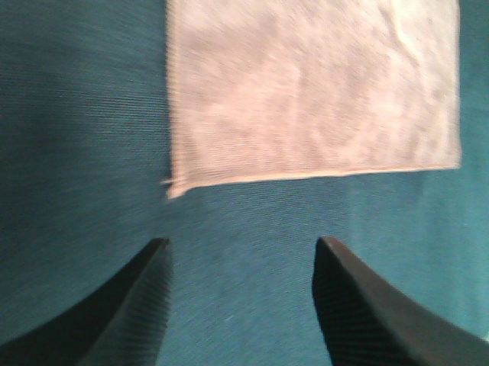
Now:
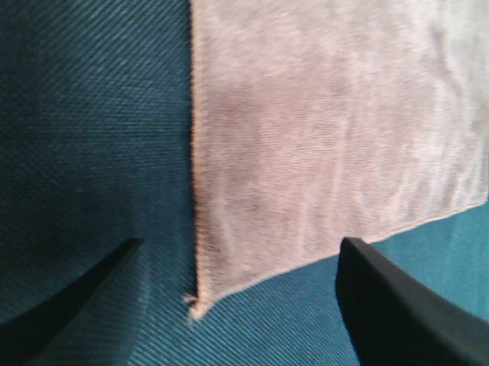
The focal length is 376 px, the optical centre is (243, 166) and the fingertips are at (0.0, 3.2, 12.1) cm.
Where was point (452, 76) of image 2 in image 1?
[405, 48]
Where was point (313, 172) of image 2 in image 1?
[272, 107]
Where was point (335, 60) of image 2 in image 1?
[288, 22]
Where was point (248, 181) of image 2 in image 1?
[215, 103]
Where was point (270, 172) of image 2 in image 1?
[234, 100]
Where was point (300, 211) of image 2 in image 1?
[261, 136]
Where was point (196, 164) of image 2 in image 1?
[170, 82]
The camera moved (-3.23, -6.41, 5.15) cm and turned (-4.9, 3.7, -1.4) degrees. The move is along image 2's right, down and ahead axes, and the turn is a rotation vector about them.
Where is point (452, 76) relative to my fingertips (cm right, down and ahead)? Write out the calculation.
Match in image 1: (405, 48)
Lens distortion: small
Without the rotation = (405, 48) rotated by (4.9, -3.7, 1.4) degrees = (385, 19)
Disparity in x = 385 - 452 = -67 px
Pixels from centre = 385 - 243 = 142 px
Depth = (focal length * move right - pixels from centre * move ahead) / disparity = (376 * (-3.23) - 142 * 5.15) / (-67) = (-1214.48 - 731.3) / (-67) = -1945.78 / (-67) = 29.0 cm
Right of the camera: about 16.0 cm
Down from the camera: about -6.8 cm
Offset = (right, down, depth) - fingertips = (16.0, -6.8, 29.0) - (0.0, 3.2, 12.1) = (16.0, -10.0, 16.9) cm
Between the fingers? no
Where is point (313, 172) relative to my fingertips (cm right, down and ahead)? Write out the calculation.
Match in image 1: (272, 107)
Lens distortion: small
Without the rotation = (272, 107) rotated by (4.9, -3.7, 1.4) degrees = (250, 74)
Disparity in y = 74 - 172 = -98 px
Pixels from centre = 74 - 166 = -92 px
Depth = (focal length * move down - pixels from centre * move ahead) / disparity = (376 * (-6.41) - (-92) * 5.15) / (-98) = (-2410.16 - (-473.8)) / (-98) = -1936.36 / (-98) = 19.8 cm
Right of the camera = (x - centre x) * depth / focal length = (313 - 243) * 19.8 / 376 = 3.7 cm
Down from the camera = (y - centre y) * depth / focal length = (172 - 166) * 19.8 / 376 = 0.3 cm
Offset = (right, down, depth) - fingertips = (3.7, 0.3, 19.8) - (0.0, 3.2, 12.1) = (3.7, -2.9, 7.7) cm
Between the fingers? no
